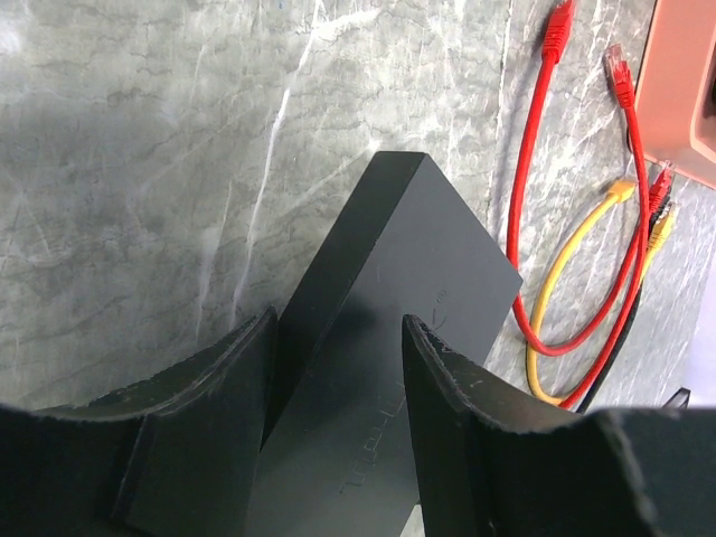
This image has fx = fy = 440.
The straight-line distance between the gripper tips and the red plug seen at (563, 16) is 19cm.
